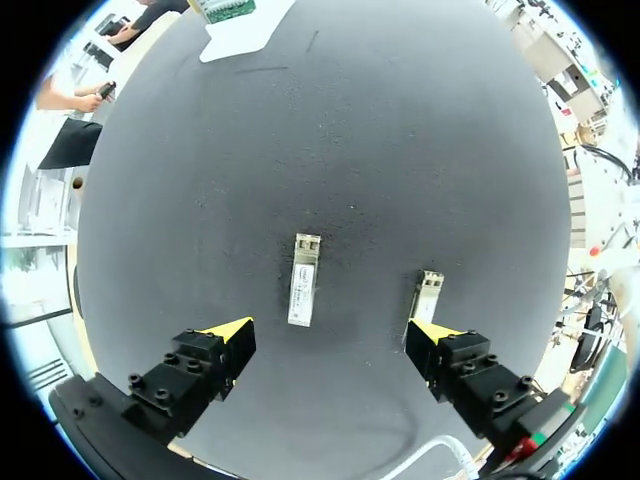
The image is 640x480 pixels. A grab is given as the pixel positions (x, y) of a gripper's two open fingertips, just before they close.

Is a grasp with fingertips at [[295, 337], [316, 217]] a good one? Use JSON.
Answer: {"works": true}

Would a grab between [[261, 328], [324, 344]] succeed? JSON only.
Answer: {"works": false, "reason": "misses"}

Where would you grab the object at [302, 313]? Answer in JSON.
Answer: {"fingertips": [[268, 265], [342, 292]]}

